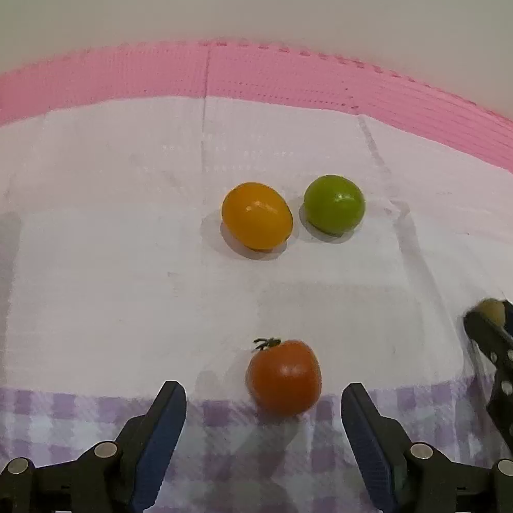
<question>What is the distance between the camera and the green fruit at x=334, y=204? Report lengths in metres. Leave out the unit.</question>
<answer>0.164</answer>
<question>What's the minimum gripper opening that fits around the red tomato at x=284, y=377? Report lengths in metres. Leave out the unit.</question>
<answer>0.032</answer>
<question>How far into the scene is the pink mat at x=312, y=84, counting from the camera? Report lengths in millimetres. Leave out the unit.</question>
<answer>257</answer>
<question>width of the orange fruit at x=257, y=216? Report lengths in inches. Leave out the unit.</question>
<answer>1.5</answer>
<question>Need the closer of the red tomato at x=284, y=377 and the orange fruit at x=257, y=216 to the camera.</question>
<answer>red tomato</answer>
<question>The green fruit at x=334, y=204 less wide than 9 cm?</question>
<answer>yes</answer>
